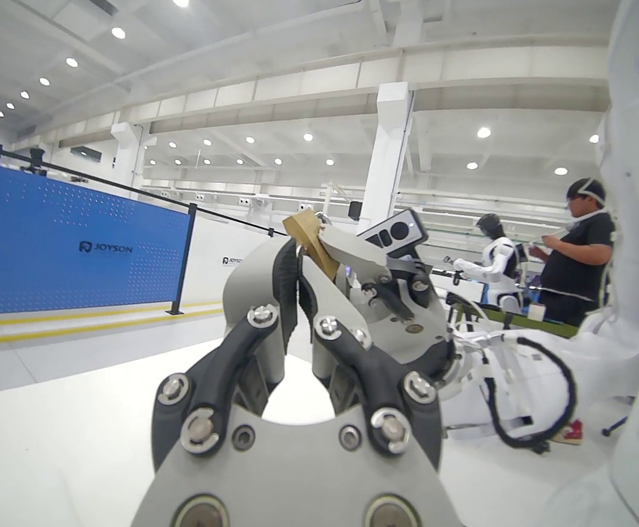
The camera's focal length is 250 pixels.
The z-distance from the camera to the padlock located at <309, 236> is 14.2 centimetres.
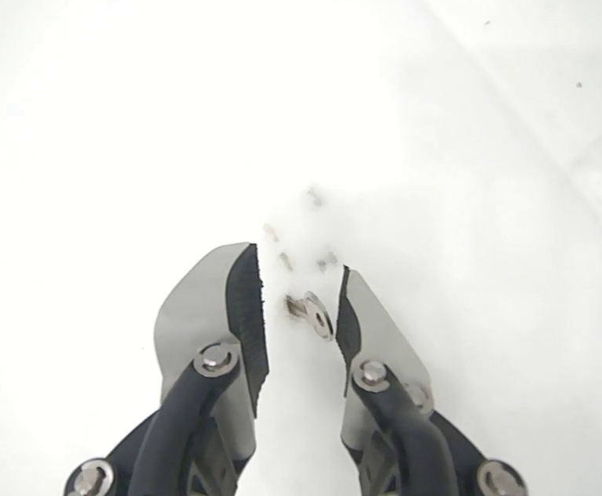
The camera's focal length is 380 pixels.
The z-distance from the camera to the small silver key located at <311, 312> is 15.9 centimetres.
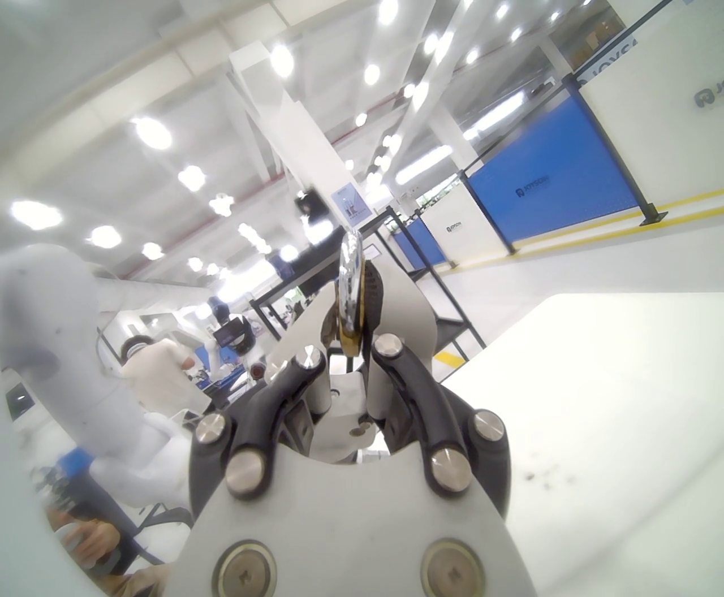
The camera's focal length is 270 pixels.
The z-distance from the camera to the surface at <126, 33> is 220.8 centimetres.
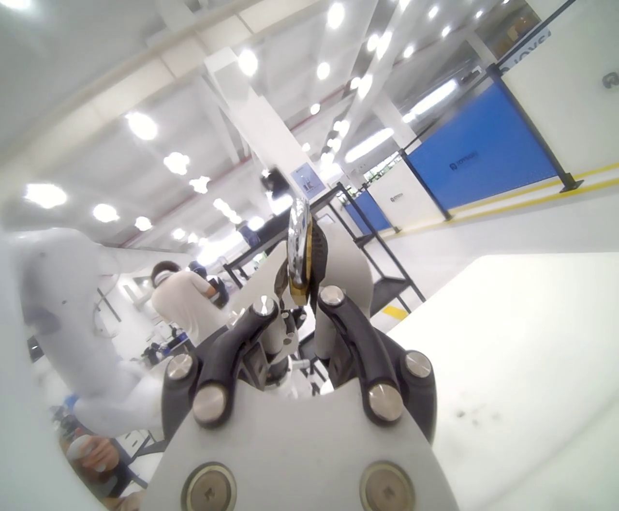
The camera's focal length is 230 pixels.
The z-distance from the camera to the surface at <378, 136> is 612.5 centimetres.
